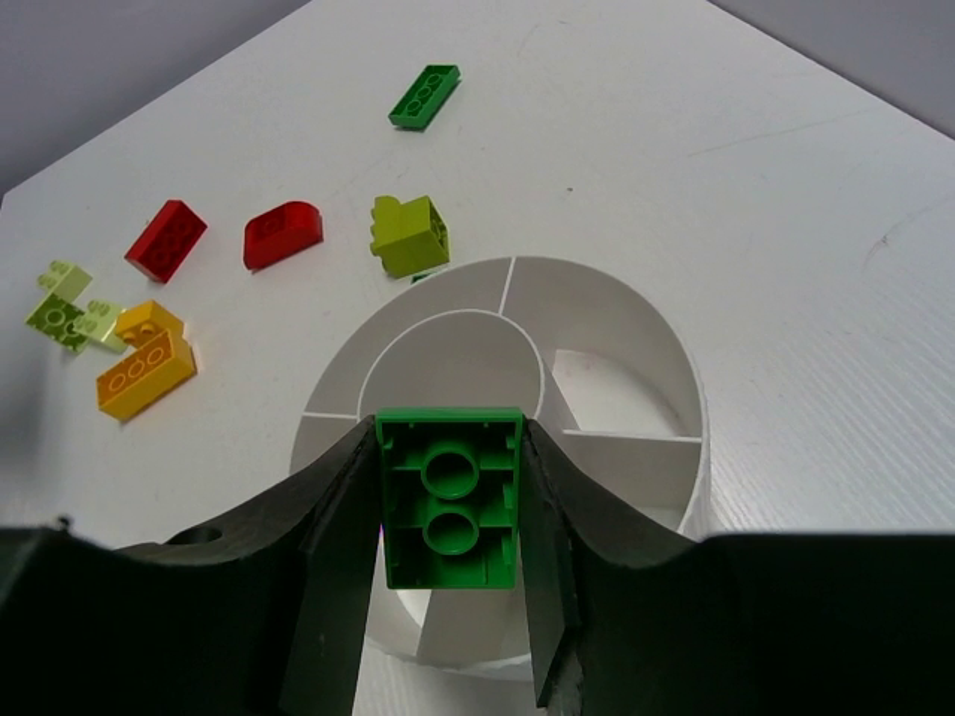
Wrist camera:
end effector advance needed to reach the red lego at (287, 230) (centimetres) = 26
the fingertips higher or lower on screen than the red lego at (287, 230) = lower
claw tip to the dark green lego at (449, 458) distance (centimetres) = 1
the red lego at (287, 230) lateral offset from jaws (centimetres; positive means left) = 13
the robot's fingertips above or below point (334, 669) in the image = above
